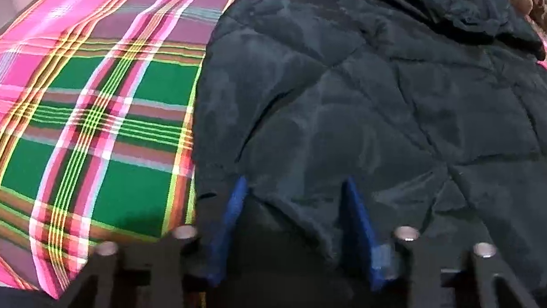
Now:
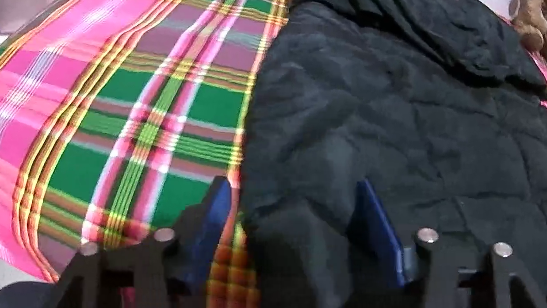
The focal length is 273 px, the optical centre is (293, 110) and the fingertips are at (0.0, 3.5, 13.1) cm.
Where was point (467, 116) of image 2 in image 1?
[459, 71]
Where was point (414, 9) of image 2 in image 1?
out of view
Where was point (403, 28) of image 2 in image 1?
out of view
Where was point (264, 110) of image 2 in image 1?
[215, 81]
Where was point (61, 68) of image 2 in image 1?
[19, 66]
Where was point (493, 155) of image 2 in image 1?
[494, 112]
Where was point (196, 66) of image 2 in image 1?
[148, 45]
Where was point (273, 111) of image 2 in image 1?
[224, 81]
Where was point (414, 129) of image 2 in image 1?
[396, 91]
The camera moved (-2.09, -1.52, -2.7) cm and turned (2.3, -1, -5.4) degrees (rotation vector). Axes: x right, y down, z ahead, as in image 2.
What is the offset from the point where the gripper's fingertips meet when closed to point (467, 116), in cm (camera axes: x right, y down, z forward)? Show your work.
Match in image 1: (459, 71)
Lens distortion: too large to triangulate
Estimated depth: about 20.6 cm
Right of the camera: about 15.3 cm
Down from the camera: about 0.5 cm
From the fingertips = (right, down, depth) - fingertips = (15.3, 0.5, 20.6) - (0.0, 3.5, 13.1) = (15.3, -3.0, 7.5) cm
If I closed now, would that point be between the fingertips? no
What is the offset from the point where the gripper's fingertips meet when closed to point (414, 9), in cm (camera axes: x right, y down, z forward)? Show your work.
Match in image 1: out of view, so can't triangulate
Estimated depth: about 29.3 cm
Right of the camera: about 14.7 cm
Down from the camera: about -12.3 cm
From the fingertips = (right, down, depth) - fingertips = (14.7, -12.3, 29.3) - (0.0, 3.5, 13.1) = (14.7, -15.8, 16.2) cm
If I closed now, would that point be between the fingertips? no
